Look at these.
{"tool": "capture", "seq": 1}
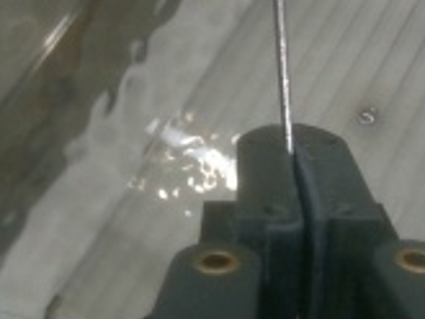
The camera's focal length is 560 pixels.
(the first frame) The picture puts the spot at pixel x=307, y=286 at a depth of 79 mm.
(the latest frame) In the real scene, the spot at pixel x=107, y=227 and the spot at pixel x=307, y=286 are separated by 155 mm, point to point.
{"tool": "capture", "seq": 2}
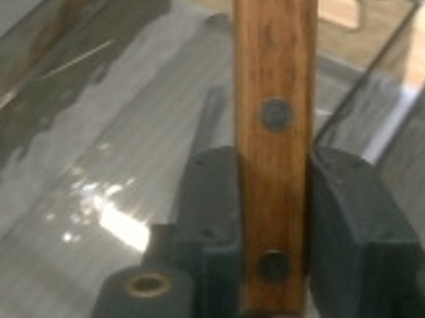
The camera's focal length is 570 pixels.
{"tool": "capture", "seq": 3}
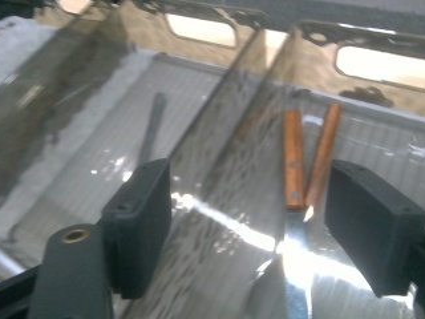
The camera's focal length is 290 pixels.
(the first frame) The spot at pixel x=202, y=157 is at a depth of 224 mm.
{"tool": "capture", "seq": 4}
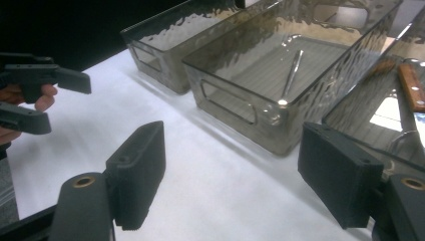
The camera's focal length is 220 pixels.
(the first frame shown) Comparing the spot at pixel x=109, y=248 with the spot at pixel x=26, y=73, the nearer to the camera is the spot at pixel x=26, y=73.
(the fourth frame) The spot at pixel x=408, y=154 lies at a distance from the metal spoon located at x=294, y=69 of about 184 mm.
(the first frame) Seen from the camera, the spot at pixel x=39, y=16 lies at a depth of 205 mm.
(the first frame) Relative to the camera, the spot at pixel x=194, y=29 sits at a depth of 224 mm.
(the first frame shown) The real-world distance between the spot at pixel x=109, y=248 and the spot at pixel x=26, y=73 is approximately 82 mm.
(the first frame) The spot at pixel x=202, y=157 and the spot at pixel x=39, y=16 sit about 81 mm from each other.
